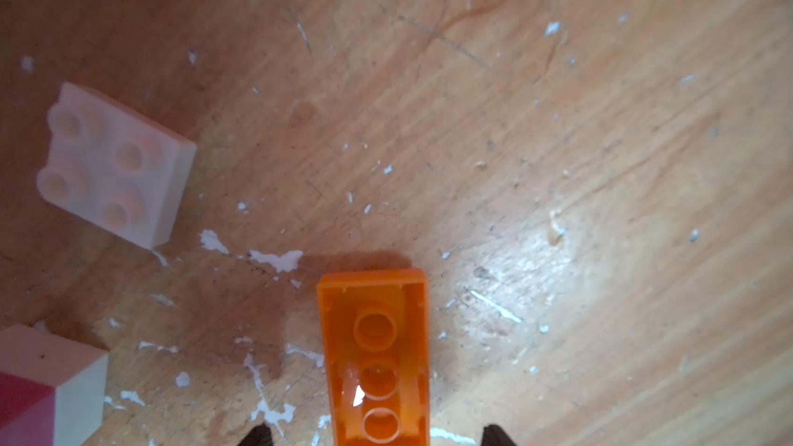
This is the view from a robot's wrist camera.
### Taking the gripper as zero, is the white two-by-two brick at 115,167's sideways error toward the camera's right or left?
left

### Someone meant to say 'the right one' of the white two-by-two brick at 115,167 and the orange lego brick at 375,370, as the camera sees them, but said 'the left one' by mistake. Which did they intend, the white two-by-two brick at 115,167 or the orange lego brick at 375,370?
the orange lego brick

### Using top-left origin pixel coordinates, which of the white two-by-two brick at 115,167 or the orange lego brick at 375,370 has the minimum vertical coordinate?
the white two-by-two brick

